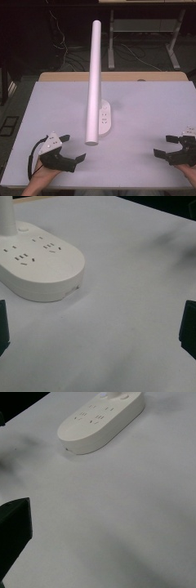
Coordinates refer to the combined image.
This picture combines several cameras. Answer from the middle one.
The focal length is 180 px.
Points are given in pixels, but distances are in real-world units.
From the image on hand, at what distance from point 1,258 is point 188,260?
1.015 feet

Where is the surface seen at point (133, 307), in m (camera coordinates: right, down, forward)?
(0.042, 0.016, 0.222)

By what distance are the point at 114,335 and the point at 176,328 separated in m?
0.07

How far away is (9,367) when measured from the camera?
14.1cm

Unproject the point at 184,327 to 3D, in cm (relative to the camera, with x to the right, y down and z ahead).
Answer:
(3.5, 1.4, 7.6)

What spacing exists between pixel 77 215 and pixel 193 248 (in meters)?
0.26

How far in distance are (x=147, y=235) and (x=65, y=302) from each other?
0.870 ft

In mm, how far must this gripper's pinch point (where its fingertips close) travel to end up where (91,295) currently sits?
111

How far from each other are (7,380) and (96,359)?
0.253ft

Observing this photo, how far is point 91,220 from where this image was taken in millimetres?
404

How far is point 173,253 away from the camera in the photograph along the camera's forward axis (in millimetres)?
347

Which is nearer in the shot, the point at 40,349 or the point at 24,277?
the point at 40,349

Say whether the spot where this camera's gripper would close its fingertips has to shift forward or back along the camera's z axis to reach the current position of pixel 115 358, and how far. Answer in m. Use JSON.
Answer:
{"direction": "forward", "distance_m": 0.054}

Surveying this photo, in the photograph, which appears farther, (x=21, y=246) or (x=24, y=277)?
(x=21, y=246)

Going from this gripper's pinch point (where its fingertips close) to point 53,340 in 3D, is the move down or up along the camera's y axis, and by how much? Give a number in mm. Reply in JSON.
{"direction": "down", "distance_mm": 38}

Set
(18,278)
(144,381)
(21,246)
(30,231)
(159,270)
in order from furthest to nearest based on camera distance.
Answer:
(159,270) → (30,231) → (21,246) → (18,278) → (144,381)

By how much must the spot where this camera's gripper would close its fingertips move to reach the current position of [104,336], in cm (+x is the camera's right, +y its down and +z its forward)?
(0.9, 3.6, 6.9)

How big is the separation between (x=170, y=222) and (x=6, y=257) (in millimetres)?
418

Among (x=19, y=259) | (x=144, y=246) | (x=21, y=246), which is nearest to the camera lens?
(x=19, y=259)

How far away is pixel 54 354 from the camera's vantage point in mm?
158

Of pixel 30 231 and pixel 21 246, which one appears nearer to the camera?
pixel 21 246

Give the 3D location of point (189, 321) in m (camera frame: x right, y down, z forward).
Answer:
(0.035, 0.011, 0.073)

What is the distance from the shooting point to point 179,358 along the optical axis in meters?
0.18

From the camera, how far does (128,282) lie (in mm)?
258

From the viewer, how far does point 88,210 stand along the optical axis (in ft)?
1.47

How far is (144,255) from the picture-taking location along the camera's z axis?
1.062ft

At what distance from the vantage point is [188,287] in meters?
0.28
